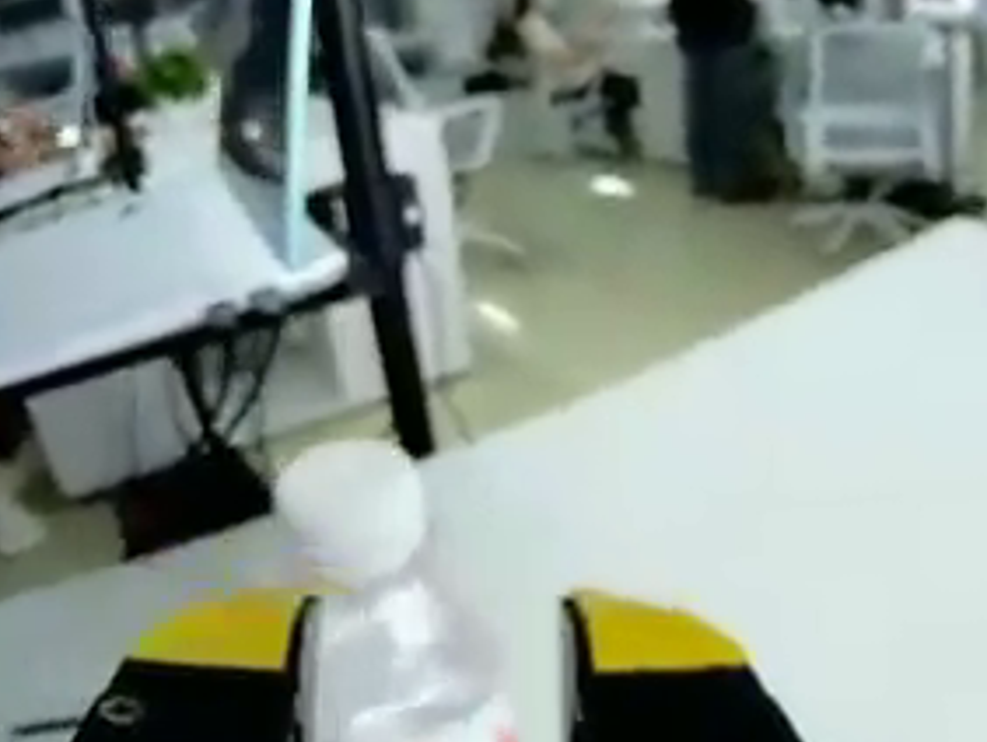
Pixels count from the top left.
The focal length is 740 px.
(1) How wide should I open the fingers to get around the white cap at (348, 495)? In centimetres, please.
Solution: Roughly 2.9 cm.
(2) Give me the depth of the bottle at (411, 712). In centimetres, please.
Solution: That's 15.4 cm.
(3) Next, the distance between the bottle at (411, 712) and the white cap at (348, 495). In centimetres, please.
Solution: I'd say 6.0 cm.
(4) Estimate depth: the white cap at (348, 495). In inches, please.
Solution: Roughly 5.9 in.
